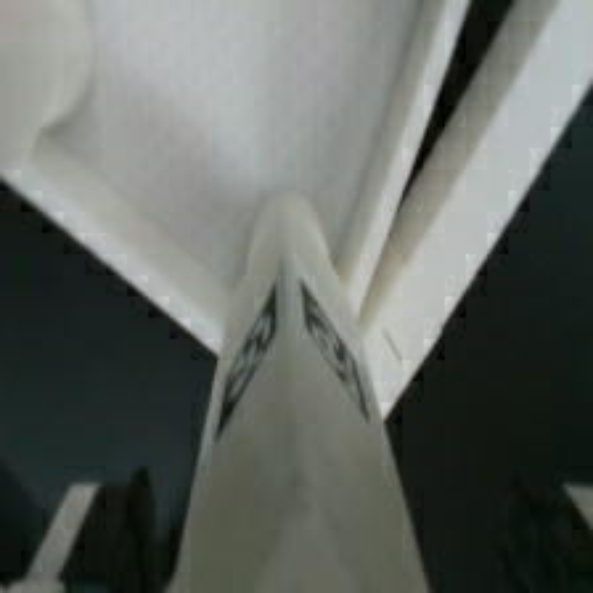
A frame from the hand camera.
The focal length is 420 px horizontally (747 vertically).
[request] quick check: the surface at 215,289 or the surface at 379,557 closer to cam?
[reply] the surface at 379,557
[request] Need to know the nearer one: the surface at 292,345 or the surface at 91,54.
[reply] the surface at 292,345
[request] Report the depth value at the surface at 107,168. Give it in mm.
[reply] around 168 millimetres
[request] What's the camera's distance to the surface at 565,266 (mm)?
[reply] around 187 millimetres
[request] Report the point-to-point distance between the surface at 379,557 and the surface at 91,54. Give it in mm.
[reply] around 149 millimetres
[request] Range to the surface at 459,51 (mm)?
[reply] around 168 millimetres
